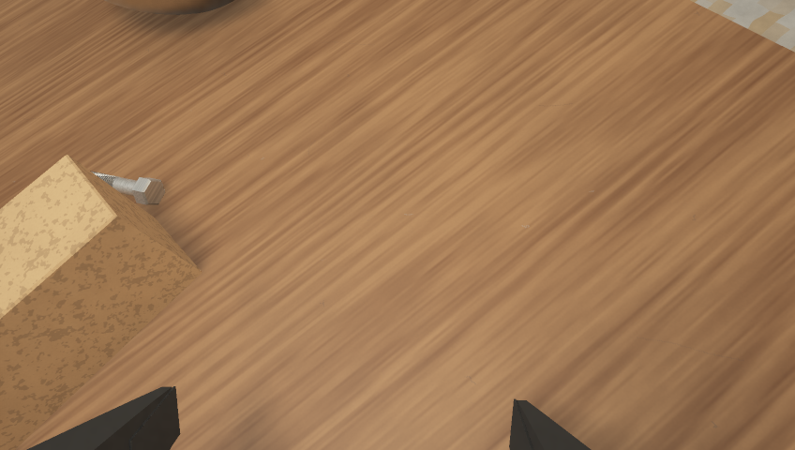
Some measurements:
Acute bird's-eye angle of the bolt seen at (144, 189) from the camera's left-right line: 18°
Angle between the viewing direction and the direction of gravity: 30°
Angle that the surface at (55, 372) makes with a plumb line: 0°
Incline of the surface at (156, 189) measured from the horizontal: 90°
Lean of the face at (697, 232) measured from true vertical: 90°
